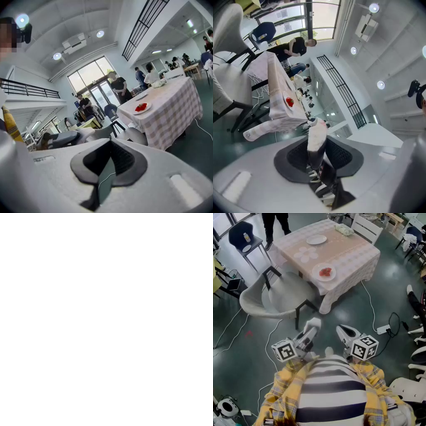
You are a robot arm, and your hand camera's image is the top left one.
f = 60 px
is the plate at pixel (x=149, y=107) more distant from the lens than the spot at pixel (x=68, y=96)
no
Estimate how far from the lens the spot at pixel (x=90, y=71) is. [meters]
Roughly 4.529 meters.
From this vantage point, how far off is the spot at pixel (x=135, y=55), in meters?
Close to 3.187 meters.
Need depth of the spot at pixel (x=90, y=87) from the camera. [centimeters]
Roughly 456.1 centimeters.
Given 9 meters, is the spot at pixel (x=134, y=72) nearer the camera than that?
yes
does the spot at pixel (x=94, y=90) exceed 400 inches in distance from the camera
no
